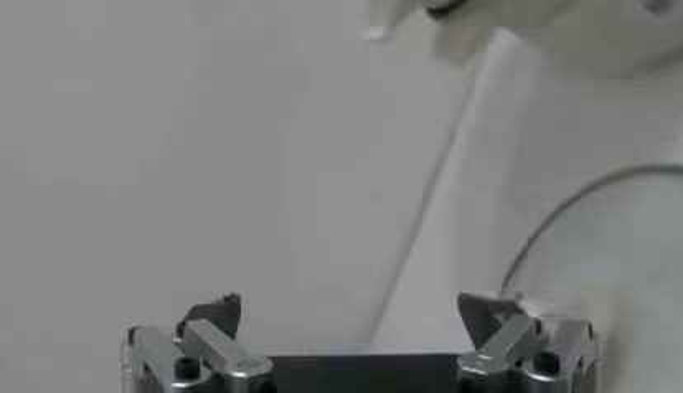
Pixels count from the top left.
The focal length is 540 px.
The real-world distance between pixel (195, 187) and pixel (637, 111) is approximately 19.9 inches.
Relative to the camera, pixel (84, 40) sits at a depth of 25.1 inches.
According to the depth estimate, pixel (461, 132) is 27.3 inches from the camera.
